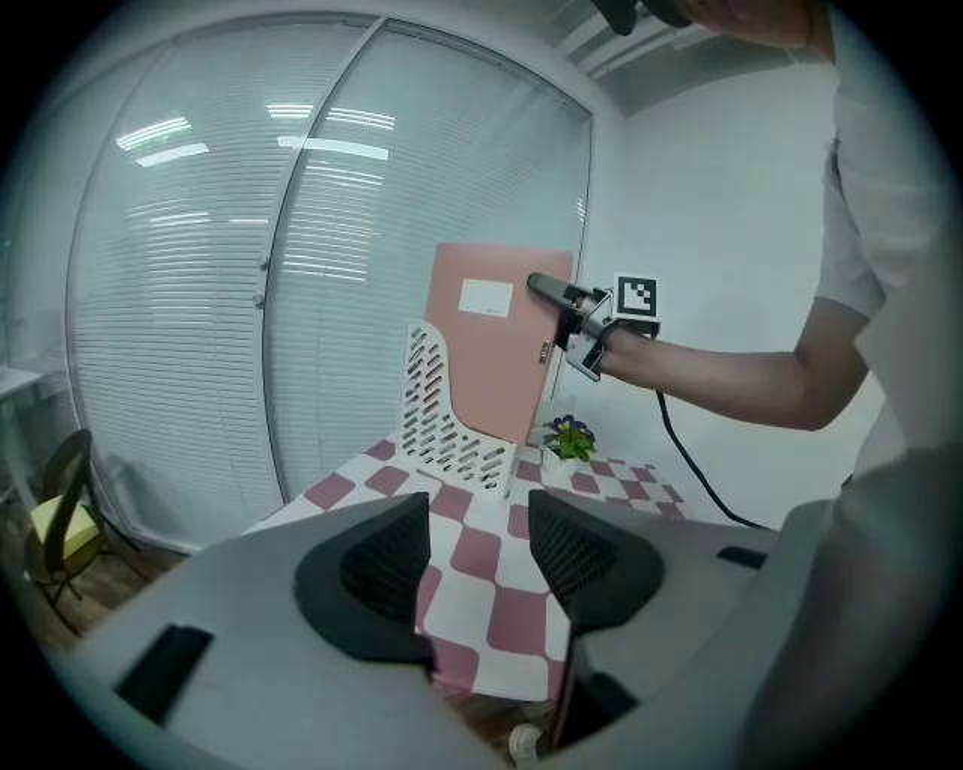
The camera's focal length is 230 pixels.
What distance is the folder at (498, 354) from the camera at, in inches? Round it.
I'd estimate 15 in.

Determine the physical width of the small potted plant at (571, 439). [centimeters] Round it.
11 cm or so.

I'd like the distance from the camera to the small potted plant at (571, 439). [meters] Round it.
Its depth is about 0.46 m.

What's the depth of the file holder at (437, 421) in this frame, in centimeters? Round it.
It's 43 cm away.

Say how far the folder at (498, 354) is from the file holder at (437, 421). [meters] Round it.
It comes to 0.18 m.

